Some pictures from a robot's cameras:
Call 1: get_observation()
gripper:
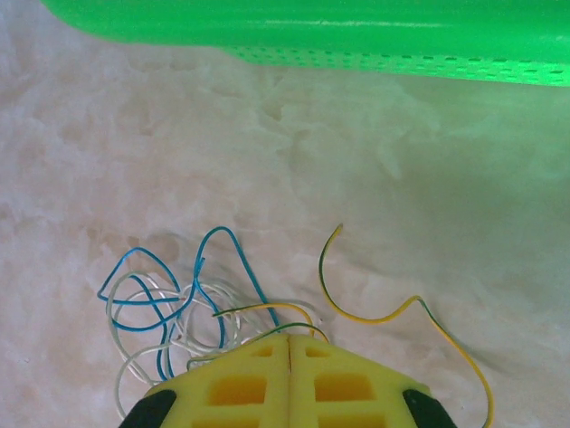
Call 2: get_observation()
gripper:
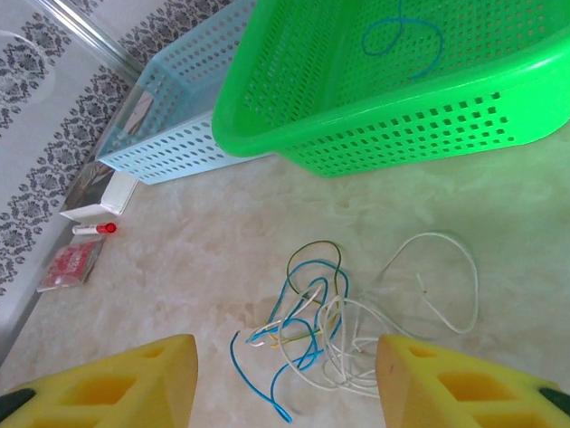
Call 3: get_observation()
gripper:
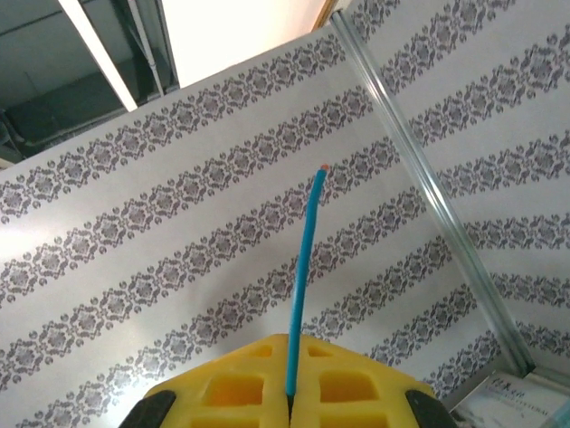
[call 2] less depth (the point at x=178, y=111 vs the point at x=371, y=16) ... The point at x=371, y=16
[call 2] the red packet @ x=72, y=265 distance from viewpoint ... 556 millimetres
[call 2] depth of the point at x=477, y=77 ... 148 millimetres
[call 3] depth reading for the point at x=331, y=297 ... 783 millimetres
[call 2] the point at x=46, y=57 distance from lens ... 678 millimetres
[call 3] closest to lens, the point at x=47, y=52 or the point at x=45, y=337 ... The point at x=45, y=337
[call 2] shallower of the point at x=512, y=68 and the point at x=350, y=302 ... The point at x=512, y=68
